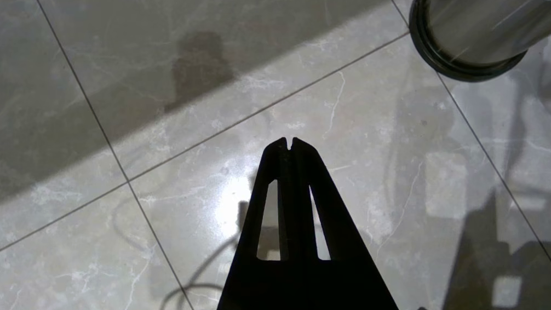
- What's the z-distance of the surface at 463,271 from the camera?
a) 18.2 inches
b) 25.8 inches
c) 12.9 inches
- b)
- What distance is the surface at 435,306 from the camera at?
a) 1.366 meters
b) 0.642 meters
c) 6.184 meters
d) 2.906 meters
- b)
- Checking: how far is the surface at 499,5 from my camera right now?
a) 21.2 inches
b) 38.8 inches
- a)
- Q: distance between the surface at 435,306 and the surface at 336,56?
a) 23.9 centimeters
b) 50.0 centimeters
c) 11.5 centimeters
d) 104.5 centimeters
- b)
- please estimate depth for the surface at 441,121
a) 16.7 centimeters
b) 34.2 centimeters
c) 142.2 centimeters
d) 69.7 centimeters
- d)
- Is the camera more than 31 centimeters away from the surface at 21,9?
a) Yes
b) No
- a)
